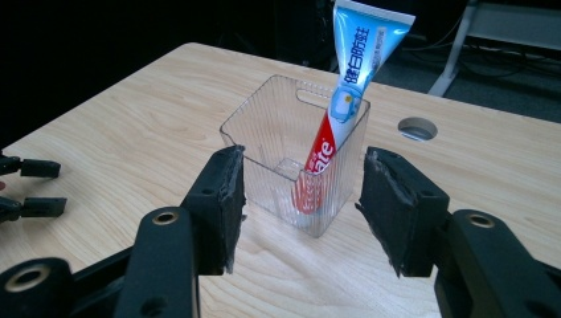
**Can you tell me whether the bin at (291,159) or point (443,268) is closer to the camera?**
Point (443,268).

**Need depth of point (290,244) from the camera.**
29 cm.

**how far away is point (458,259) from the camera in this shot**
6 cm.

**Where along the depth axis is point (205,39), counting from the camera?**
154 cm.

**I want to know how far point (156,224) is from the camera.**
7 cm.

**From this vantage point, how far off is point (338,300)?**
25 cm.

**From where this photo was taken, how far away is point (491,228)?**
6 cm.

